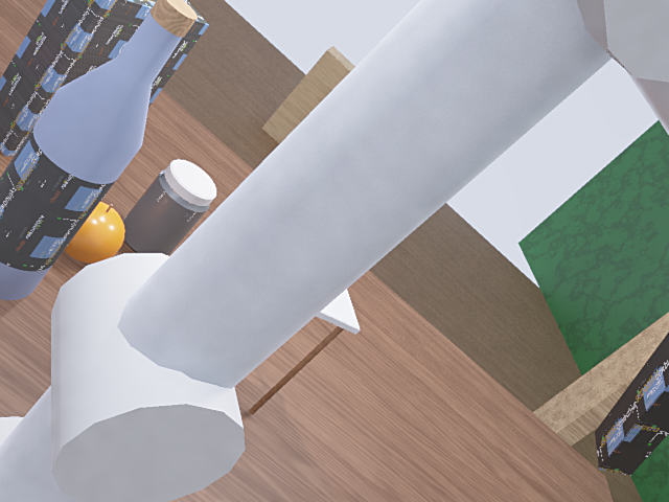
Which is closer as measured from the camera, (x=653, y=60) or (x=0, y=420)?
(x=653, y=60)

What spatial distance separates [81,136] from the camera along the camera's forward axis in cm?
51.6

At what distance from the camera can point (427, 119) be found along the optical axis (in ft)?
0.94

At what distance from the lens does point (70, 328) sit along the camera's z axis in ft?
1.24

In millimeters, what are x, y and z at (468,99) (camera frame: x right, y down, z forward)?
(56, -63, 283)

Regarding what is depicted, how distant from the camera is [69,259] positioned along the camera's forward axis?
0.69 meters

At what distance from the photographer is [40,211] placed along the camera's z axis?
1.801 ft

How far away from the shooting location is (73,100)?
0.52 metres

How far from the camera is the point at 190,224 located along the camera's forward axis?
30.17 inches

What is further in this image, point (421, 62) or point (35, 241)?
point (35, 241)

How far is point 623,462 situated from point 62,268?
631 millimetres

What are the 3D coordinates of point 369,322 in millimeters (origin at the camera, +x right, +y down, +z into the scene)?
(55, 112, 1061)

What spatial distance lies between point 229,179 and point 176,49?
11.94 inches

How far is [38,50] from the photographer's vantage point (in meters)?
0.70

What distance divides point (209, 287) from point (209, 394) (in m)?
0.06

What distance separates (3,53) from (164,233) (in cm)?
35.4

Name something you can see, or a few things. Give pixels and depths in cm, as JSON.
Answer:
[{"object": "bottle", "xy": [81, 151], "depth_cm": 52.2}, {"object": "jar", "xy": [168, 209], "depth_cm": 74.3}]

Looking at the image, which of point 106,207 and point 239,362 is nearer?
point 239,362
